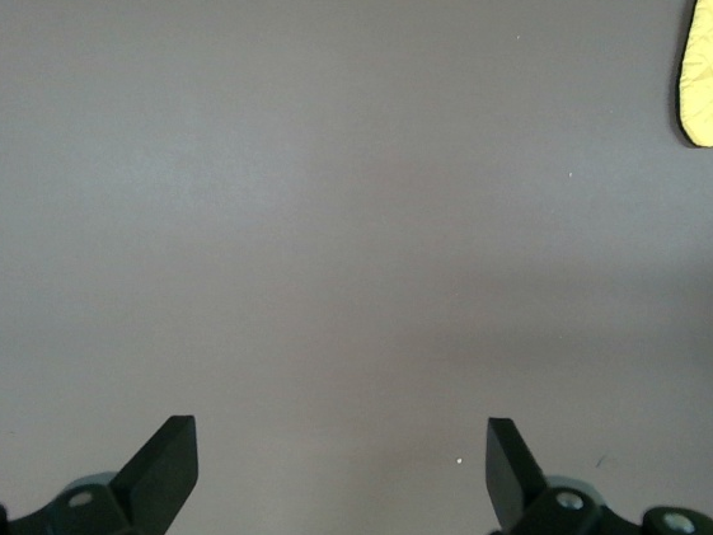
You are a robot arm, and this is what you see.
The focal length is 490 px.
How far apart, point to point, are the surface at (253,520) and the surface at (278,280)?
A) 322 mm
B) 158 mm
A)

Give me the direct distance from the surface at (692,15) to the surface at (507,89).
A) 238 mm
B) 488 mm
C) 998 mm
A)

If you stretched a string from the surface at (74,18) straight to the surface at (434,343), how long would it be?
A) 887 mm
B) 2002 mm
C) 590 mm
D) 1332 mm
C)

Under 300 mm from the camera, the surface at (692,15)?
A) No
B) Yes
A)

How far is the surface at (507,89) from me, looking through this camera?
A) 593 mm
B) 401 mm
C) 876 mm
A)

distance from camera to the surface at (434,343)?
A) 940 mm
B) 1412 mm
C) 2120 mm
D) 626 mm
D)

